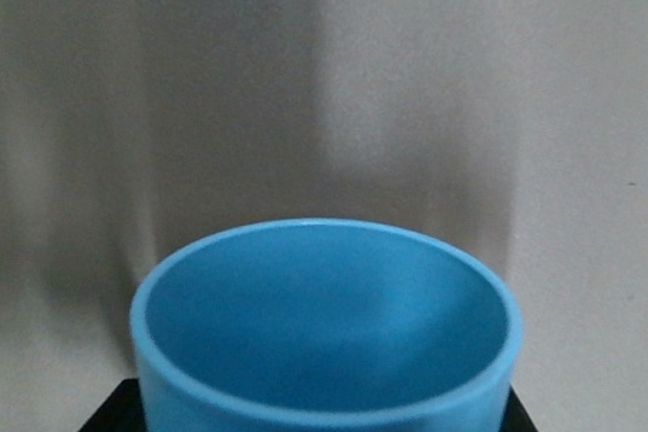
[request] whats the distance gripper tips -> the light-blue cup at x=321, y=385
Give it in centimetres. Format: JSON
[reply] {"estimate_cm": 0.7}
